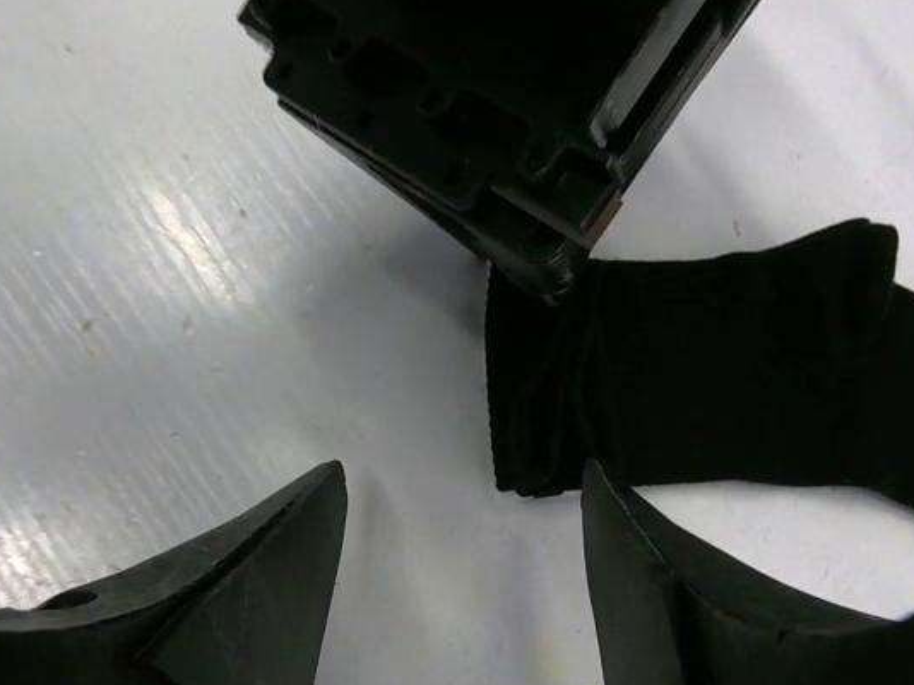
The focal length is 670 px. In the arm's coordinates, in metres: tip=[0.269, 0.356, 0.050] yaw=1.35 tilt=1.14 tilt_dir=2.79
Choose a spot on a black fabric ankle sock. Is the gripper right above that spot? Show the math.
Black fabric ankle sock: at (781, 367)
Where the gripper would land: (427, 499)
Gap right in the picture ≈ 0.117 m
Gap up in the picture ≈ 0.047 m
Picture right, in the arm's axes = (cos(yaw), sin(yaw)) = (cos(1.35), sin(1.35)) = (0.219, 0.976)
Picture up, in the arm's axes = (-sin(yaw), cos(yaw)) = (-0.976, 0.219)
Move = gap right × picture right + gap up × picture up = 0.117 × (0.219, 0.976) + 0.047 × (-0.976, 0.219) = (-0.020, 0.124) m
New position = tip + move = (0.269, 0.356) + (-0.020, 0.124) = (0.249, 0.480) m
Length of the move = √((-0.020)² + 0.124²) = 0.126 m
Lined up (within 0.02 m)? 0.126 ≥ 0.02, so no
